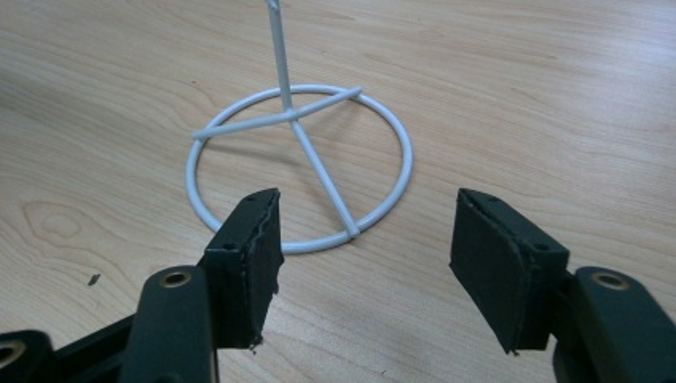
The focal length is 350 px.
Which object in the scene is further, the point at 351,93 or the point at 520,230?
the point at 351,93

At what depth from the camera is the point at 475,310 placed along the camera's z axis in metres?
0.152

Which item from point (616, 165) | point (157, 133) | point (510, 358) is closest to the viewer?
point (510, 358)

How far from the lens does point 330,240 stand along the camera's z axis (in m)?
0.172

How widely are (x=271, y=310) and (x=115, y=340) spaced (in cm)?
9.6

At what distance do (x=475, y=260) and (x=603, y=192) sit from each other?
0.483ft

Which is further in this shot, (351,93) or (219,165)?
(351,93)

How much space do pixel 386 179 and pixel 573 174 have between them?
0.107 meters

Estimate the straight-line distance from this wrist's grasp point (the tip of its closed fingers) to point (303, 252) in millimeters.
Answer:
68

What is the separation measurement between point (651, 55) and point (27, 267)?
43.8 cm

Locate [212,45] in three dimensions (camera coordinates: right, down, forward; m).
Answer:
(-0.110, -0.128, 0.303)

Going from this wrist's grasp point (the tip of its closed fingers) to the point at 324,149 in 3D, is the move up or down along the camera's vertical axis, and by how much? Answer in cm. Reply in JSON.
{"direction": "up", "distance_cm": 3.3}

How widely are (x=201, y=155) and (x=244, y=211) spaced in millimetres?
147

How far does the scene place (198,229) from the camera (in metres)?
0.184

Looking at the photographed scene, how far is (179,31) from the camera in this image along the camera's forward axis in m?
0.322

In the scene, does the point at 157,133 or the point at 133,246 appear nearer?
the point at 133,246

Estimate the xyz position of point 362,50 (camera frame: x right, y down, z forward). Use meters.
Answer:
(0.021, -0.118, 0.290)

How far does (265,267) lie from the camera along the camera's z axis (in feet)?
0.276

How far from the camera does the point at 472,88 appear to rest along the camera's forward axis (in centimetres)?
25.1

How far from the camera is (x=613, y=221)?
178mm

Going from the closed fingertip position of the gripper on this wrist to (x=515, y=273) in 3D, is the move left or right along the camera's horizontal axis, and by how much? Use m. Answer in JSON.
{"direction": "right", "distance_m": 0.029}

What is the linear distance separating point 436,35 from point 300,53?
4.67 inches

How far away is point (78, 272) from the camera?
17.1 cm

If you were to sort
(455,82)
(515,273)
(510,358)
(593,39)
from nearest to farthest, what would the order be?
(515,273) < (510,358) < (455,82) < (593,39)

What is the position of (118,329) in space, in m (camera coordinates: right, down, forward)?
(-0.041, 0.026, 0.064)

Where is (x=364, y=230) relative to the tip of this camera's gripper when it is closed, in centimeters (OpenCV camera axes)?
(0.5, 1.4, 6.7)

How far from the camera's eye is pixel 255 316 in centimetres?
7.5
